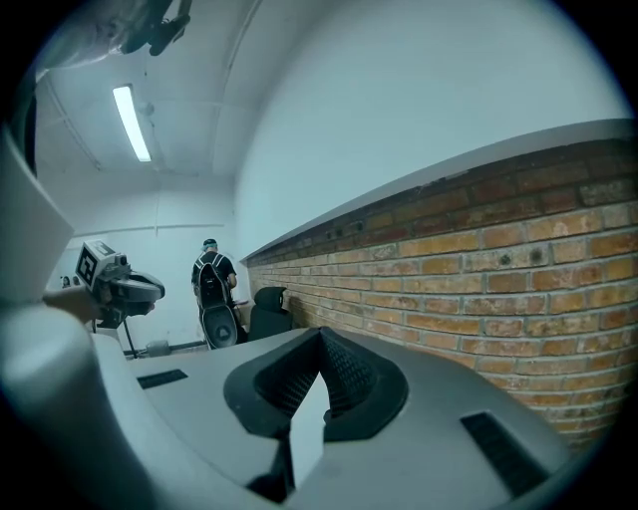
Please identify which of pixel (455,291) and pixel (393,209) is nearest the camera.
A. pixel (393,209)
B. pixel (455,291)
B. pixel (455,291)
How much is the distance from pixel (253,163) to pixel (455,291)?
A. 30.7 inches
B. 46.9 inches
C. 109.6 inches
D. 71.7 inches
D. 71.7 inches
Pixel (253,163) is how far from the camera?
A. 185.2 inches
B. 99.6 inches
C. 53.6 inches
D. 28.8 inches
C. 53.6 inches
